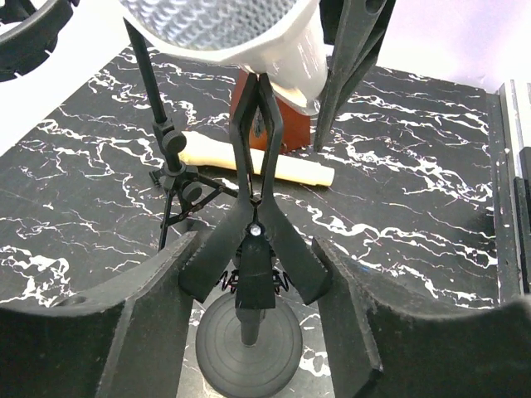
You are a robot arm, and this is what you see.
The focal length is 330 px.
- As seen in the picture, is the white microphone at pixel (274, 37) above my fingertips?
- Yes.
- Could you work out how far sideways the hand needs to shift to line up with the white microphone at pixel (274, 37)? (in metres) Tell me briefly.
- 0.005 m to the right, more or less.
